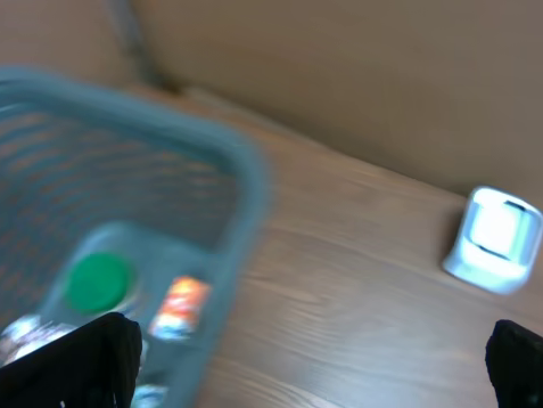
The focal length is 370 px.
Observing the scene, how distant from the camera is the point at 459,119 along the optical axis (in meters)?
0.496

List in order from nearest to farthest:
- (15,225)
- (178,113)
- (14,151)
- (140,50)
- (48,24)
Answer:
(178,113), (14,151), (15,225), (48,24), (140,50)

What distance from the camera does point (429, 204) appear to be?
0.605 metres

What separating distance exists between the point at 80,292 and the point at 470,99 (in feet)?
1.734

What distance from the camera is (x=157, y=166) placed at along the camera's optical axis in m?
0.387

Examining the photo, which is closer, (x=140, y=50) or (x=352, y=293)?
(x=352, y=293)

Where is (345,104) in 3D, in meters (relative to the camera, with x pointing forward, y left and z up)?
(0.576, -0.118, 0.157)

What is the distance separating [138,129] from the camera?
13.53 inches

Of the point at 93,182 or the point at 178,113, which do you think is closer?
the point at 178,113

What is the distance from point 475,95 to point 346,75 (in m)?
0.178

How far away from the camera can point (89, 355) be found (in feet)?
0.271

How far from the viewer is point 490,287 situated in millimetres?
522

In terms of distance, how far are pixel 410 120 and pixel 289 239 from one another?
259 millimetres

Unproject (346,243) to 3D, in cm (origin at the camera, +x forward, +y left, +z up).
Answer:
(57.5, -11.9, -6.2)

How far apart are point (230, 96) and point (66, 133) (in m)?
0.350

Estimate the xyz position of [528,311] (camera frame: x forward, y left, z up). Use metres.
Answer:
(0.519, -0.390, -0.164)

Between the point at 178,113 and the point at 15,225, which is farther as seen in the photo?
the point at 15,225

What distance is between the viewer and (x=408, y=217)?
23.43 inches

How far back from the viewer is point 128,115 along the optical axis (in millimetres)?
335

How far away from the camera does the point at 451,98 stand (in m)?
0.476

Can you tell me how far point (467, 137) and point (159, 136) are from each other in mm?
424

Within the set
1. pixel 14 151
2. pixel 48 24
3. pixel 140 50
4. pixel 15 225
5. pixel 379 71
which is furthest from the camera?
pixel 140 50

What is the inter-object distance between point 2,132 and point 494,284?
24.81 inches
